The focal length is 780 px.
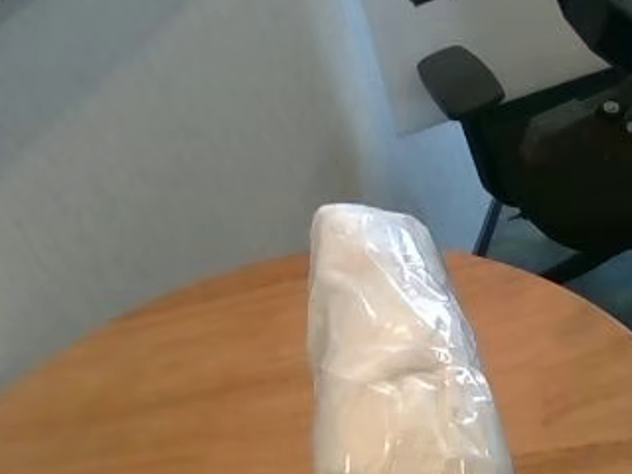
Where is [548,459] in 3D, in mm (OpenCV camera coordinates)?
(122, 117, 392)

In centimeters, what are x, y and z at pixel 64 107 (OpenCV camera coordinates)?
(-23.7, -12.0, 76.9)

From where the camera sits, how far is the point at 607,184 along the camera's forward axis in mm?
1075

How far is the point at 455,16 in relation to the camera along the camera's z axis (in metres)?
1.24

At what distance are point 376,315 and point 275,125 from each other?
0.94 metres

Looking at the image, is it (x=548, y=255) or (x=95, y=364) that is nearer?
(x=95, y=364)

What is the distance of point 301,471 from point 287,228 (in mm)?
668

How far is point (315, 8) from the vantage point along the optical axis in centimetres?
119.7

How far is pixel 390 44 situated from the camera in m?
1.31

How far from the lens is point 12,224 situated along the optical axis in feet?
2.32

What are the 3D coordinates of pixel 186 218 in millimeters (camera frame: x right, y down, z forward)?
(-147, -20, 912)

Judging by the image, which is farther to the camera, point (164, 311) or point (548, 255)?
point (548, 255)

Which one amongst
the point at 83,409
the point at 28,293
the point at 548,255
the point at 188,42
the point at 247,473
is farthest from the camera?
the point at 548,255

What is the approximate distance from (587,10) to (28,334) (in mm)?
581

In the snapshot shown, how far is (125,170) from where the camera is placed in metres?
0.83

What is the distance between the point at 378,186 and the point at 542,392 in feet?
3.12

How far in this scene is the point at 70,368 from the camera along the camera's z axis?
0.63m

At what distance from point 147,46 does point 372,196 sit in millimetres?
564

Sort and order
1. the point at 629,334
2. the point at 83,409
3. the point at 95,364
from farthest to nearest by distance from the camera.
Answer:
the point at 95,364
the point at 83,409
the point at 629,334

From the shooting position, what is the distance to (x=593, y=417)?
0.40m

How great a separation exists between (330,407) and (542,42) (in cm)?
116.2

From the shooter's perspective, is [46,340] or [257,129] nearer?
[46,340]

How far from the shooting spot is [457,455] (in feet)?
0.47
